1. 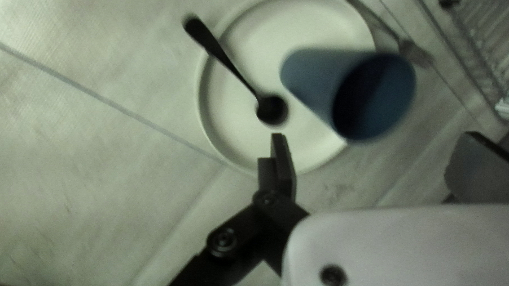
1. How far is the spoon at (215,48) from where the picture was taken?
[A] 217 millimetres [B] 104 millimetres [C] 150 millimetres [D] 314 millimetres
D
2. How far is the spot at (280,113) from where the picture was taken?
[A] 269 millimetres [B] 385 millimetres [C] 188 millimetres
B
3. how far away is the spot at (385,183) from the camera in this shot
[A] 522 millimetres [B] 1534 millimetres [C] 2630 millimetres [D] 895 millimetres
A
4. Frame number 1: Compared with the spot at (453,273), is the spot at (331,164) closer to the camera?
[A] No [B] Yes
A
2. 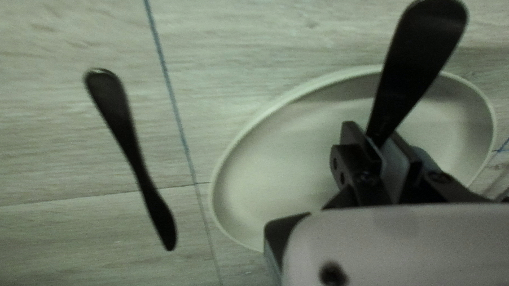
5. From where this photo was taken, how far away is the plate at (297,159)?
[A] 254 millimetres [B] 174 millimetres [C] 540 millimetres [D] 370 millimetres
A
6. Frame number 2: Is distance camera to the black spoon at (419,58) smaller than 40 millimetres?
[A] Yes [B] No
B
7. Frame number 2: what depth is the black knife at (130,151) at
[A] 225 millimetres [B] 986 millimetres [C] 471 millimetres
A
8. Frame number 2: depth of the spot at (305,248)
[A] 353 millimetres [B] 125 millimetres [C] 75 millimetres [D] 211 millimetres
C
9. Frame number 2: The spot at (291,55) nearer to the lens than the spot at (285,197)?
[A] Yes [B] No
A
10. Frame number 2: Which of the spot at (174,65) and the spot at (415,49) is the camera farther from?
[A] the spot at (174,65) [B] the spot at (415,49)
A
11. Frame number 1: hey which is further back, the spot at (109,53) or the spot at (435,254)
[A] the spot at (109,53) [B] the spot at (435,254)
A
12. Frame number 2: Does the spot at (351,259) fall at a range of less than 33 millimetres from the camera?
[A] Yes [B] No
B
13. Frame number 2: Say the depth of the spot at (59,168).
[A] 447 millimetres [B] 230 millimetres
B
